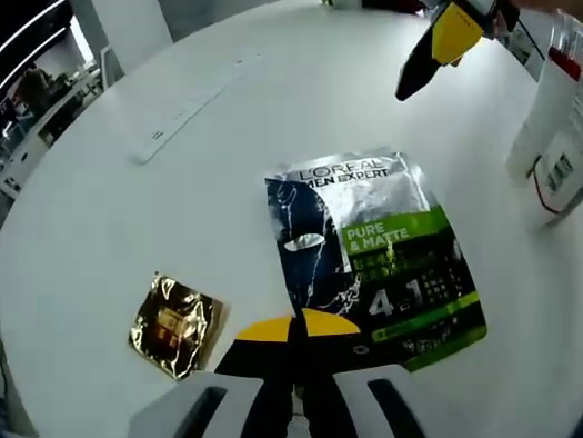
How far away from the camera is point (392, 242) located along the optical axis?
0.133 m

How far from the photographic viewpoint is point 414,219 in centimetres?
13.9

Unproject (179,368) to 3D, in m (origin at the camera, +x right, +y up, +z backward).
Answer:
(-0.069, -0.094, -0.113)

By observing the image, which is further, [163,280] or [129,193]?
[129,193]

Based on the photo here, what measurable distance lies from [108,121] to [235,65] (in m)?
0.279

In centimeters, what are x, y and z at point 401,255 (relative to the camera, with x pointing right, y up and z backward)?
(6.5, -2.2, -12.8)

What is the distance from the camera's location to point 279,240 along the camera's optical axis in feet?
0.482

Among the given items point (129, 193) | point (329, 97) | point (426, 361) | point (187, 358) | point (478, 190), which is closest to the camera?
point (426, 361)

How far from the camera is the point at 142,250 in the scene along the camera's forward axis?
0.532 feet

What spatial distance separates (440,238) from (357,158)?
0.294 ft

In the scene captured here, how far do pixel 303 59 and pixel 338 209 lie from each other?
281 millimetres

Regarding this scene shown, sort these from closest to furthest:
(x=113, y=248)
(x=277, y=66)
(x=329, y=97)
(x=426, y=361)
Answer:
(x=426, y=361) < (x=113, y=248) < (x=329, y=97) < (x=277, y=66)

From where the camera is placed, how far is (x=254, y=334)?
0.086 metres

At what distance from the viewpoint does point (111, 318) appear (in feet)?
0.438

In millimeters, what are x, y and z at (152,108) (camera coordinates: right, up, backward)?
(-226, 175, -301)

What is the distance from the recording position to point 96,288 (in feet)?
0.487

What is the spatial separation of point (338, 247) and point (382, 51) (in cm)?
35.6

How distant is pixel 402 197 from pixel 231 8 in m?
3.014

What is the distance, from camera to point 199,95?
285mm

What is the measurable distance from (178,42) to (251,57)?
22.52 inches

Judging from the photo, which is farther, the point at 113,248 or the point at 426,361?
the point at 113,248

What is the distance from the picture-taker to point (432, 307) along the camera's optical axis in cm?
11.0

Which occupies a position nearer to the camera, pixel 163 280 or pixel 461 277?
pixel 461 277
